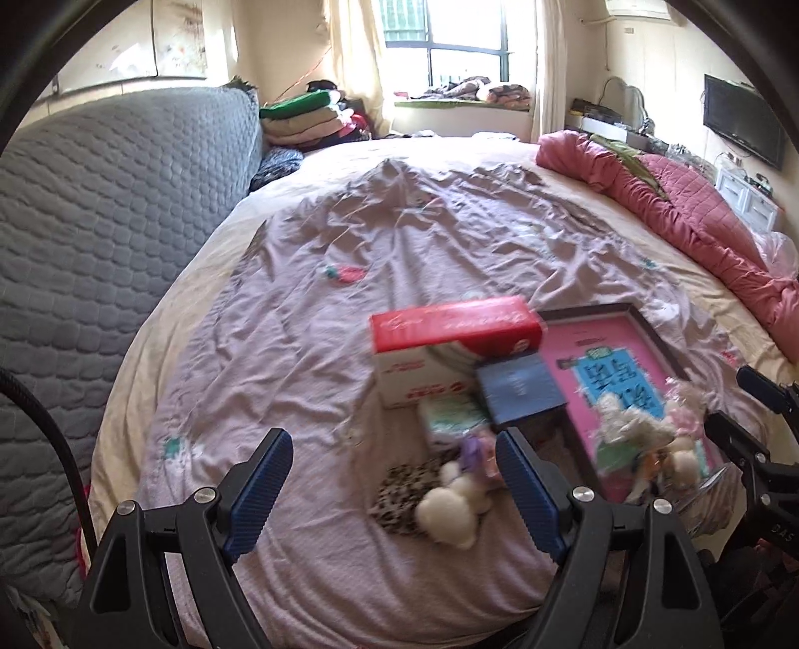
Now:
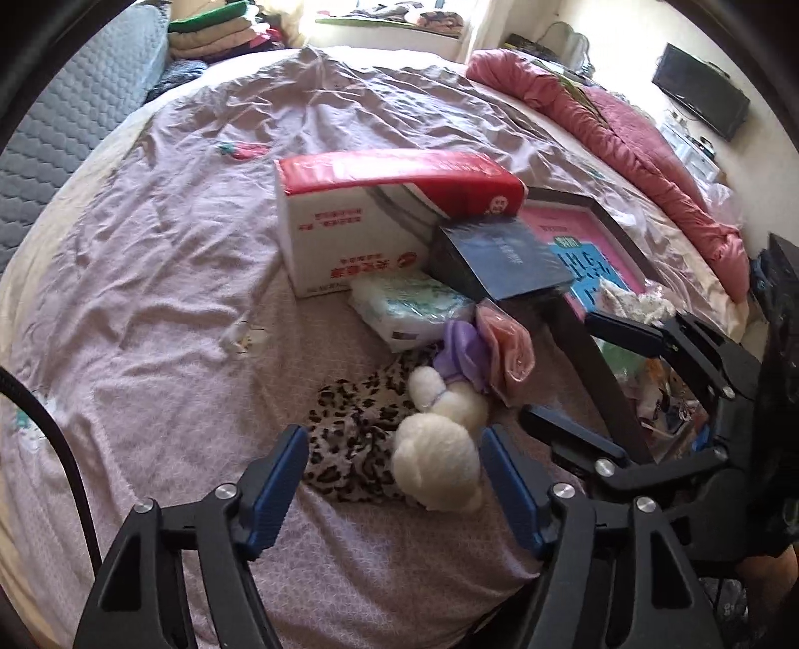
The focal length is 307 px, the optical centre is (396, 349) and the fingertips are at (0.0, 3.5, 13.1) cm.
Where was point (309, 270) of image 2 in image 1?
[391, 394]
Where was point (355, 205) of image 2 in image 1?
[420, 358]
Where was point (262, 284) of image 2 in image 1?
[361, 397]
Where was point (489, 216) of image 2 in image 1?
[514, 354]
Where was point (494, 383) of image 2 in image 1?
[487, 474]
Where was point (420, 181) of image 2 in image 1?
[462, 339]
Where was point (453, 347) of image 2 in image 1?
[465, 452]
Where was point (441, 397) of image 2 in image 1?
[455, 479]
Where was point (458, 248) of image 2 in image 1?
[484, 385]
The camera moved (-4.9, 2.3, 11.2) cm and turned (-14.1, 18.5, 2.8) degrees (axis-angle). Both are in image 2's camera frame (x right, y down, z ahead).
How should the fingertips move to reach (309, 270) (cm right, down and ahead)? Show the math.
Same point in image 1: (391, 394)
Lens distortion: too large to triangulate
Estimated depth ~ 19.1 cm
Right of the camera ~ -5.7 cm
Down from the camera ~ -5.2 cm
Offset = (right, down, depth) - fingertips = (-5.7, -5.2, 19.1) - (0.0, 3.5, 13.1) = (-5.7, -8.7, 6.0) cm
Is that point where the fingertips would close? no
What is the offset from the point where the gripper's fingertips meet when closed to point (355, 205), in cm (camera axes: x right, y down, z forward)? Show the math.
Same point in image 1: (420, 358)
Lens distortion: too large to triangulate
Estimated depth ~ 16.5 cm
Right of the camera ~ -2.4 cm
Down from the camera ~ -8.4 cm
Offset = (right, down, depth) - fingertips = (-2.4, -8.4, 16.5) - (0.0, 3.5, 13.1) = (-2.4, -11.9, 3.4) cm
Is that point where the fingertips would close? no
